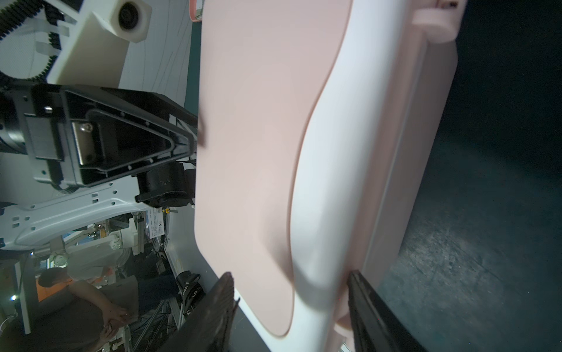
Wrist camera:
Query: Point (292, 328) from point (296, 81), distance in centimeters? Leave out the unit.
Result: 12.0
Query: how far away is point (282, 130) from point (234, 47)
Use centimeters. Leave out the unit.
Result: 6.6
Query: From the camera, how far is point (296, 81) in centimeters? Leave out the unit.
Result: 8.6
Query: Distance of point (292, 328) from camera < 5 cm?
Result: No
